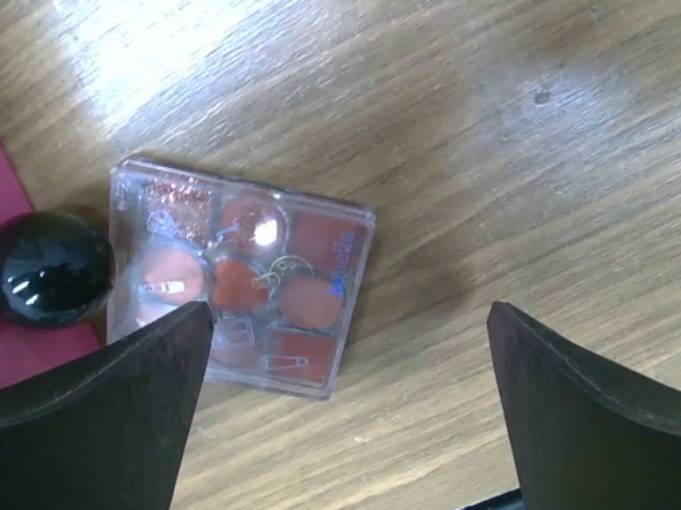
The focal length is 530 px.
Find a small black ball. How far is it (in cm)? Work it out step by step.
Pixel: (46, 265)
Endpoints: (45, 211), (45, 327)
Size in pixels = 327 − 211 = 116 px
Physical size ≈ 2.8 cm
Distance = focal length × physical size / size in pixels = 530 × 2.8 / 116 = 12.8 cm
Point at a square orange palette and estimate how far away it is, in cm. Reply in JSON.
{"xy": [273, 256], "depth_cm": 15.1}
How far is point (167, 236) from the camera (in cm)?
14.8
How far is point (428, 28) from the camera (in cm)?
13.1
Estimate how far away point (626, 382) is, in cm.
8.8
